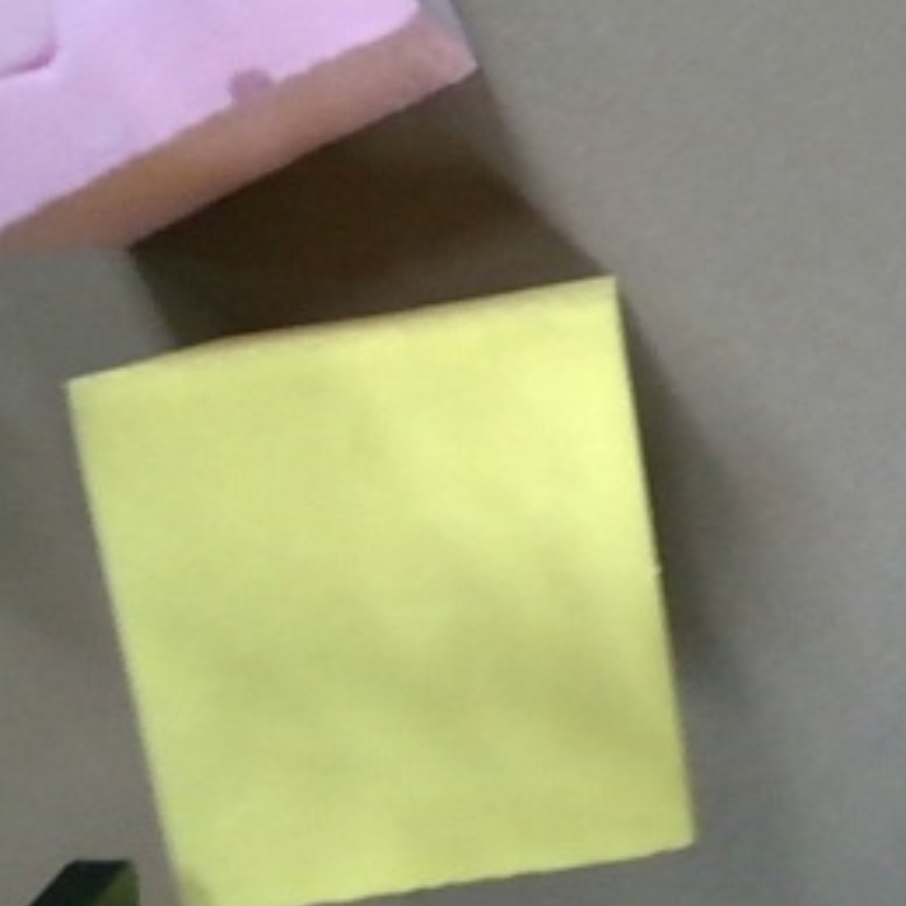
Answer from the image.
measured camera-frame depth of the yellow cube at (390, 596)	14.2 cm
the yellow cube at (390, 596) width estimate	5.8 cm
